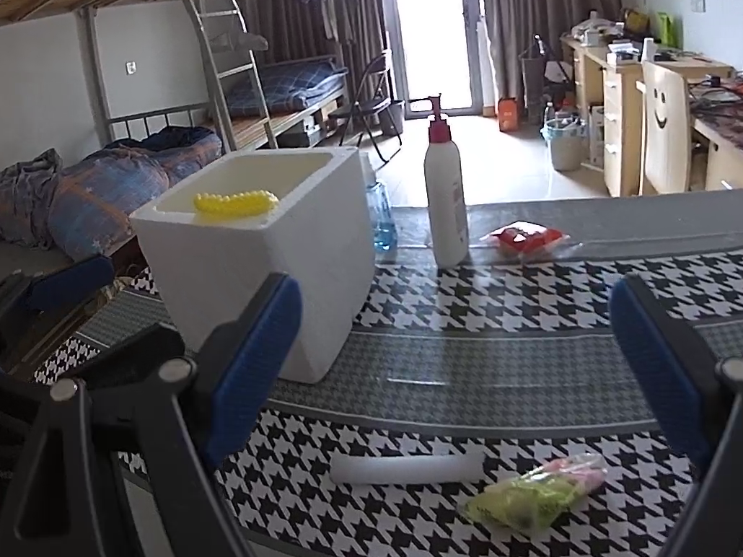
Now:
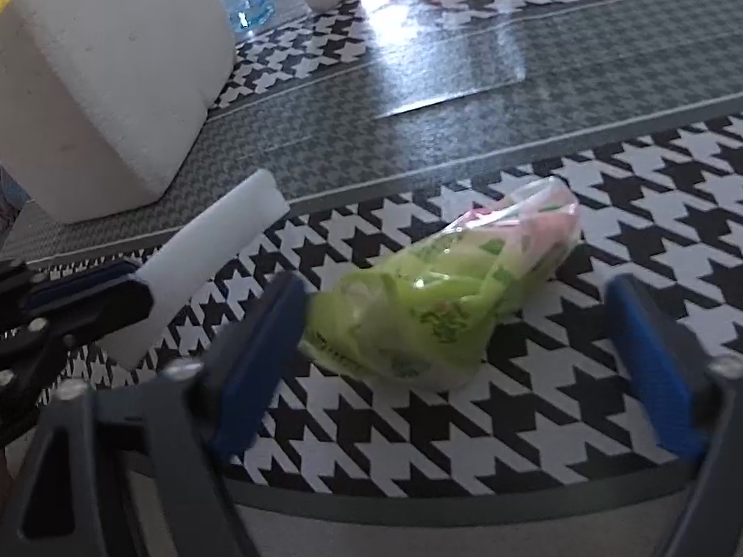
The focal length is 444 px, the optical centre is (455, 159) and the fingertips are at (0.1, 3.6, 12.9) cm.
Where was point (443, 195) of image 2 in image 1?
[535, 445]
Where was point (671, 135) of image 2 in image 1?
[659, 433]
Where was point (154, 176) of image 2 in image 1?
[319, 368]
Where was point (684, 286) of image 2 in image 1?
[646, 506]
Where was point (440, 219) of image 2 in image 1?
[533, 458]
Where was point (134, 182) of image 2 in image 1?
[303, 368]
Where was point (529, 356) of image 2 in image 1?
[570, 526]
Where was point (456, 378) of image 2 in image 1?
[536, 531]
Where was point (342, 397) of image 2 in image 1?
[473, 534]
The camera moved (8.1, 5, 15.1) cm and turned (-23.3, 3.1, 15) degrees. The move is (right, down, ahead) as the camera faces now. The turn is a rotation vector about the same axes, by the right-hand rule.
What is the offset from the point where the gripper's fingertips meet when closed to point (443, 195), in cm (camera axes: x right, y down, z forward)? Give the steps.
Same point in image 1: (535, 445)
Lens distortion: too large to triangulate
Estimated depth ≈ 16.9 cm
Right of the camera = (x - centre x) * depth / focal length = (443 - 455) * 16.9 / 444 = -0.5 cm
Down from the camera = (y - centre y) * depth / focal length = (195 - 159) * 16.9 / 444 = 1.4 cm
From the fingertips = (right, down, depth) - fingertips = (-0.5, 1.4, 16.9) - (0.1, 3.6, 12.9) = (-0.6, -2.2, 4.0) cm
If I closed now, would that point be between the fingertips? no
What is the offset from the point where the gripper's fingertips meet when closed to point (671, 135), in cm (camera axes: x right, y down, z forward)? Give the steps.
Same point in image 1: (659, 433)
Lens distortion: too large to triangulate
Estimated depth ≈ 15.6 cm
Right of the camera ≈ 8.3 cm
Down from the camera ≈ -0.9 cm
From the fingertips = (right, down, depth) - fingertips = (8.3, -0.9, 15.6) - (0.1, 3.6, 12.9) = (8.2, -4.5, 2.7) cm
If I closed now, would that point be between the fingertips? no
